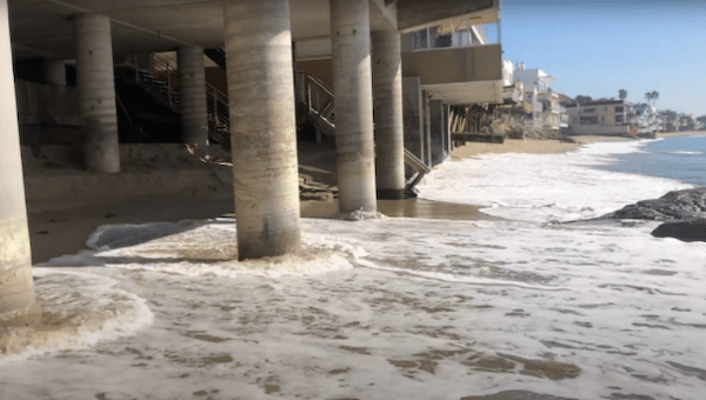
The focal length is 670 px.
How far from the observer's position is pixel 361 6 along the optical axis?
14898 millimetres

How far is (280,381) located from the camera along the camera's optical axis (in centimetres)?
475

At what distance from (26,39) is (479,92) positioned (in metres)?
18.7

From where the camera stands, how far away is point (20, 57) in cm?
2638

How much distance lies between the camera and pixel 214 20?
20359 mm

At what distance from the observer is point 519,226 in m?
13.5

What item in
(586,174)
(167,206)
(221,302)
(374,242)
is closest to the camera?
(221,302)

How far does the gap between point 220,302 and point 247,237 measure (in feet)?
7.87

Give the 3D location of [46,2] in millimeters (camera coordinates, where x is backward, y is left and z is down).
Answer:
(-17000, 7798, -5014)

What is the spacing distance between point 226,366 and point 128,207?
12.7m

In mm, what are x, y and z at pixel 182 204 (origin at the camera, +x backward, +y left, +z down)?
(-18094, 4604, 112)

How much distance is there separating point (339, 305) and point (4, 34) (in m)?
4.07

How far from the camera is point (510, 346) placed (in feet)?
18.0

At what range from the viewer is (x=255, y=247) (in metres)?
9.49

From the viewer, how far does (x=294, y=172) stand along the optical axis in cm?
981

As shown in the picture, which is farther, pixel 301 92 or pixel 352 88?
pixel 301 92

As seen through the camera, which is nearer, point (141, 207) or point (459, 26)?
point (141, 207)

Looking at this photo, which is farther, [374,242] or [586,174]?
[586,174]

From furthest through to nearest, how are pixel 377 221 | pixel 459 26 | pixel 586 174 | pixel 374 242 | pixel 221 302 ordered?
1. pixel 586 174
2. pixel 459 26
3. pixel 377 221
4. pixel 374 242
5. pixel 221 302

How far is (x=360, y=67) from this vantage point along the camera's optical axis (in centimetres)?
1491

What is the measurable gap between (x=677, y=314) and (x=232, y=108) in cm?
620

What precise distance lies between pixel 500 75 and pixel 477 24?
3.92m

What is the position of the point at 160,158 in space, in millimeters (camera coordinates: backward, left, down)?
(-21297, 6131, -1331)
